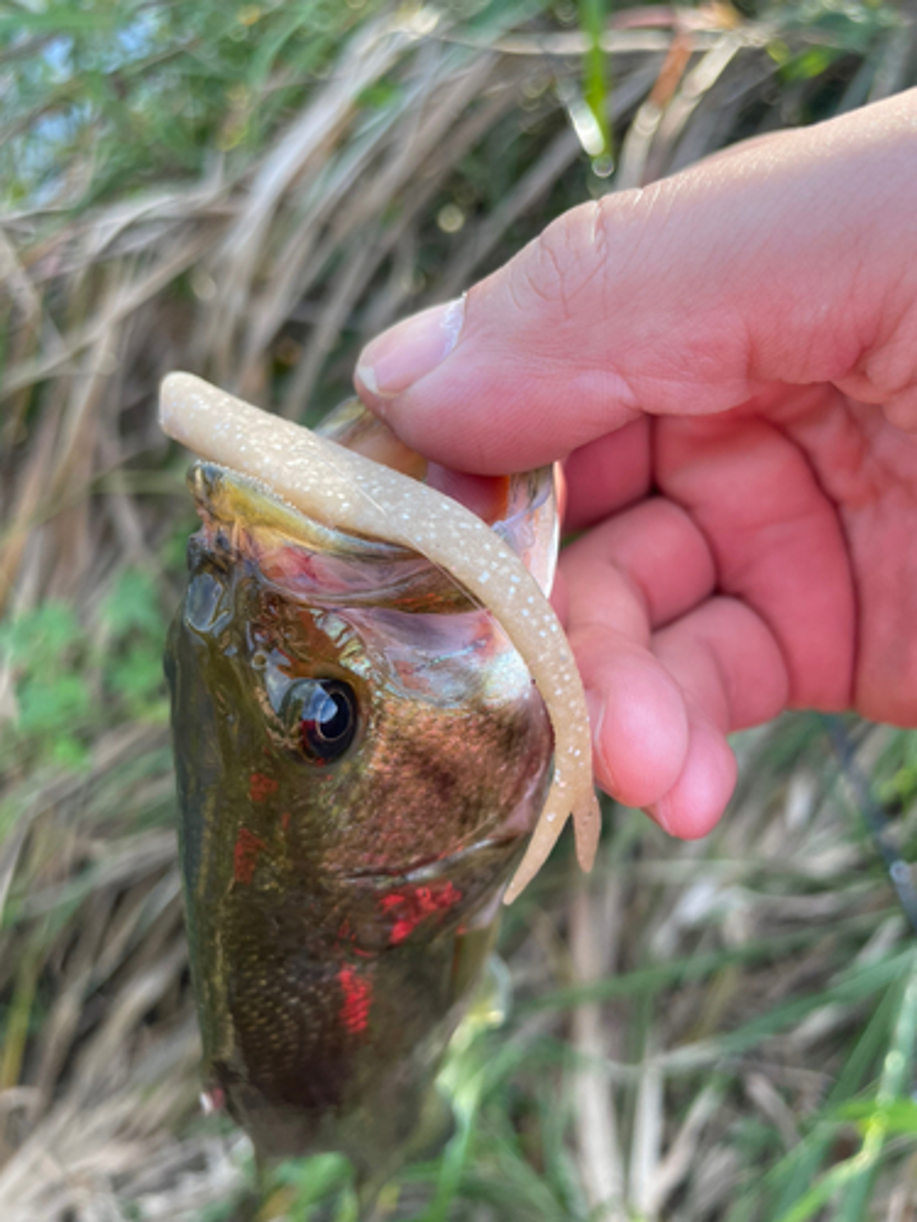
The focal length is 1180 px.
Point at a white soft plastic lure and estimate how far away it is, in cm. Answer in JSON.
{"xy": [429, 536], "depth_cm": 13.6}
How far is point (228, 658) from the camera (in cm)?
14.7
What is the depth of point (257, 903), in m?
0.167
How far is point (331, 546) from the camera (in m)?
0.141
